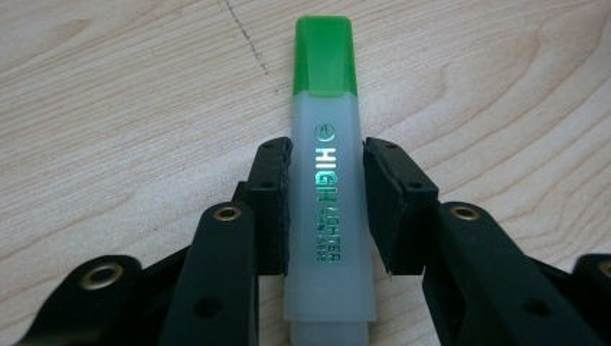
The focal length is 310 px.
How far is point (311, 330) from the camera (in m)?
0.075
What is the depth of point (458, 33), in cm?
14.4
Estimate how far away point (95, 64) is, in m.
0.134
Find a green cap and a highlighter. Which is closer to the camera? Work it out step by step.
Green cap: at (324, 78), depth ~ 10.6 cm
Highlighter: at (329, 299), depth ~ 7.7 cm
Comparison: 7.7 < 10.6
Answer: highlighter
